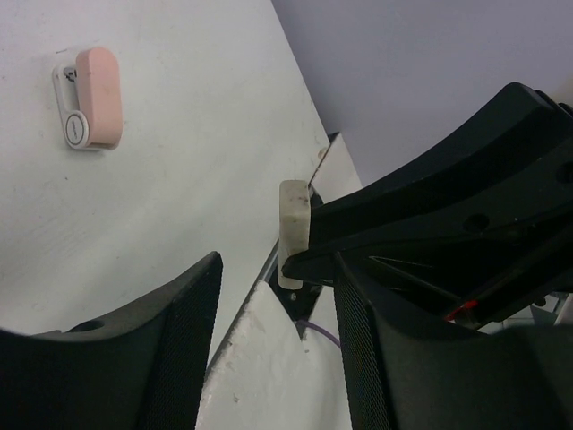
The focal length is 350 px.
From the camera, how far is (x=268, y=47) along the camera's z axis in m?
0.517

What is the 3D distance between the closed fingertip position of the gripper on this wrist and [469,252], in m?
0.085

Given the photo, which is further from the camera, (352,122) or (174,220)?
(352,122)

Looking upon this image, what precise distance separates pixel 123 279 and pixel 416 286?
0.210m

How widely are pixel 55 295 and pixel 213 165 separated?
0.641 ft

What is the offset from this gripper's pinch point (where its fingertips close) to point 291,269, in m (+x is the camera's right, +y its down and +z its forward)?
(0.008, -0.002, 0.007)

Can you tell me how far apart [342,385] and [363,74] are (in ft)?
1.716

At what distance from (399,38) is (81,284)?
572 millimetres

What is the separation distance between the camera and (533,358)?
3.3 cm

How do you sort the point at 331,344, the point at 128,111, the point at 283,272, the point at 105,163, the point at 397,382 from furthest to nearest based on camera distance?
the point at 331,344 > the point at 128,111 > the point at 105,163 > the point at 283,272 > the point at 397,382

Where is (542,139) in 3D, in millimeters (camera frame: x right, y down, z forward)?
(100, -31, 139)

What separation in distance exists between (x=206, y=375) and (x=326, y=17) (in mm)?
563

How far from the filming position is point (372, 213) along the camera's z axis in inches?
6.31

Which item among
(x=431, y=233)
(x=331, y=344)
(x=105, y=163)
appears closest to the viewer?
(x=431, y=233)

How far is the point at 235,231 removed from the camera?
1.260ft

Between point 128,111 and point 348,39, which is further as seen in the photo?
point 348,39

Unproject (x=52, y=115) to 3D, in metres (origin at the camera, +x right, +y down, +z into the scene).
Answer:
(-0.164, -0.070, 0.237)

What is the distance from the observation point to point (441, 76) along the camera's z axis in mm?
581

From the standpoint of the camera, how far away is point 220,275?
0.144 meters

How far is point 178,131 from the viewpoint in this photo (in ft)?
1.101

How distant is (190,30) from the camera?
1.220 feet

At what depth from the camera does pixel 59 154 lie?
0.236 metres

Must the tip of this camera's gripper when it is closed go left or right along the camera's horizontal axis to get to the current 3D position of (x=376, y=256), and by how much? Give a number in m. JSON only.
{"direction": "right", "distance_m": 0.045}

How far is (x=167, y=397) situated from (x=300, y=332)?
0.400 m

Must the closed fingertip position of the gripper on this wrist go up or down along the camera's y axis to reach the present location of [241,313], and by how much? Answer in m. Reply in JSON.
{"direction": "down", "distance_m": 0.077}

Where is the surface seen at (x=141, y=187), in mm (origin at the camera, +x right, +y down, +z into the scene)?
(-125, -25, 290)

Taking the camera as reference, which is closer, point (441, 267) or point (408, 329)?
point (408, 329)
